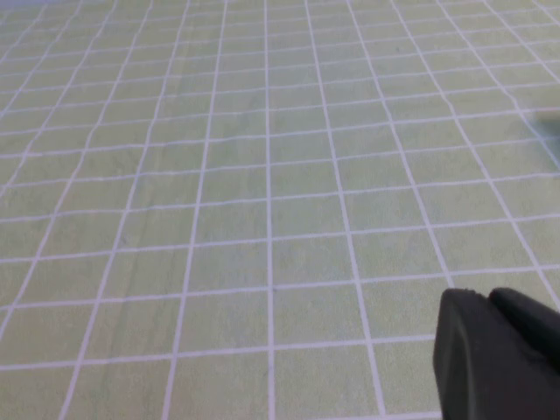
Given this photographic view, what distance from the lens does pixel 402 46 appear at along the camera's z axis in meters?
0.518

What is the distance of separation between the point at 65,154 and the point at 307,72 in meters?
0.227

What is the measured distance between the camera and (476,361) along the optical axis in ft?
0.284

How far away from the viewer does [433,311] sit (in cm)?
27.3

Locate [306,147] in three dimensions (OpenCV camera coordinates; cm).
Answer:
(2.3, -5.3, 40.0)

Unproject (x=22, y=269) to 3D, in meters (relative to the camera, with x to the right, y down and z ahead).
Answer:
(-0.156, 0.032, 0.328)

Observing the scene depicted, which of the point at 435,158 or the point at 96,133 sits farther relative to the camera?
the point at 96,133

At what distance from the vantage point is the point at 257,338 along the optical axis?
0.271 m

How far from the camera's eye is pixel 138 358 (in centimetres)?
26.9

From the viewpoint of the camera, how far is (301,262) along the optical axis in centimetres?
30.9

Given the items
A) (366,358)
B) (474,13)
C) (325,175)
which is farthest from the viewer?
(474,13)

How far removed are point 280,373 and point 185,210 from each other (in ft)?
0.473

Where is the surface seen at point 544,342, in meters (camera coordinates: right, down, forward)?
(0.046, 0.022, 0.092)

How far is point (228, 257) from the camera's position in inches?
12.54

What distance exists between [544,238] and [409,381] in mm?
123

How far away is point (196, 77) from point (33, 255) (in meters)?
0.247

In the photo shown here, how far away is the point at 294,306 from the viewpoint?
285 mm

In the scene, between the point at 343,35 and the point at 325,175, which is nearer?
the point at 325,175

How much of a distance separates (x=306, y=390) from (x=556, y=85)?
340mm

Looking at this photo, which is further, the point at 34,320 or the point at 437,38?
the point at 437,38

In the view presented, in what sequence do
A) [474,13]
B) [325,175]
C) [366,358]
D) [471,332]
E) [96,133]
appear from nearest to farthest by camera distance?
[471,332]
[366,358]
[325,175]
[96,133]
[474,13]

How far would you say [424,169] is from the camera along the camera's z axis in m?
0.365

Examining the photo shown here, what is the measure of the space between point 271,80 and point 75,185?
201 millimetres
